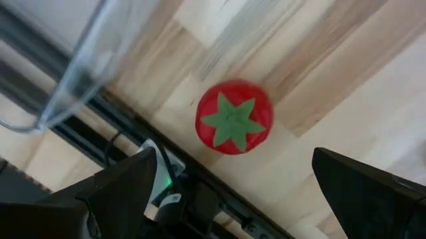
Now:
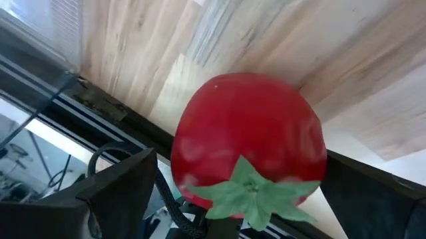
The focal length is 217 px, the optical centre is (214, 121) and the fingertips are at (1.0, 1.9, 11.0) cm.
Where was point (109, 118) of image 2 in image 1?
[125, 114]
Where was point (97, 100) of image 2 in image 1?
[116, 102]
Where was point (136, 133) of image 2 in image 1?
[143, 128]
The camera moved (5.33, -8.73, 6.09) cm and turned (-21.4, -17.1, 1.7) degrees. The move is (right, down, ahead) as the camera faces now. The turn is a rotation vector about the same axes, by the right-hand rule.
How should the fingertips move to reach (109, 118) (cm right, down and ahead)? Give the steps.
Match in image 1: (125, 114)
Lens distortion: small
Without the rotation = (125, 114) rotated by (21.4, 17.1, -1.7) degrees = (189, 33)
Parallax in y = 33 - 118 = -85 px
Pixels from centre = 33 - 121 = -88 px
Depth = (focal length * move down - pixels from centre * move ahead) / parallax = (217 * (-8.73) - (-88) * 6.09) / (-85) = (-1894.41 - (-535.92)) / (-85) = -1358.49 / (-85) = 16.0 cm
Right of the camera = (x - centre x) * depth / focal length = (109 - 214) * 16.0 / 217 = -7.7 cm
Down from the camera = (y - centre y) * depth / focal length = (118 - 121) * 16.0 / 217 = -0.2 cm
Offset = (right, down, depth) - fingertips = (-7.7, -0.2, 16.0) - (1.0, 1.9, 11.0) = (-8.7, -2.1, 5.0) cm
Is that point where the fingertips would close? no
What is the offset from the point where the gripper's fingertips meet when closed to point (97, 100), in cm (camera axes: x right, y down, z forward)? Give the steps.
Match in image 1: (116, 102)
Lens distortion: small
Without the rotation = (116, 102) rotated by (21.4, 17.1, -1.7) degrees = (179, 21)
Parallax in x = 179 - 97 = 82 px
Pixels from centre = 179 - 214 = -35 px
Depth = (focal length * move right - pixels from centre * move ahead) / parallax = (217 * 5.33 - (-35) * 6.09) / 82 = (1156.61 - (-213.15)) / 82 = 1369.76 / 82 = 16.7 cm
Right of the camera = (x - centre x) * depth / focal length = (97 - 214) * 16.7 / 217 = -9.0 cm
Down from the camera = (y - centre y) * depth / focal length = (100 - 121) * 16.7 / 217 = -1.6 cm
Offset = (right, down, depth) - fingertips = (-9.0, -1.6, 16.7) - (1.0, 1.9, 11.0) = (-10.0, -3.5, 5.7) cm
Is that point where the fingertips would close? no
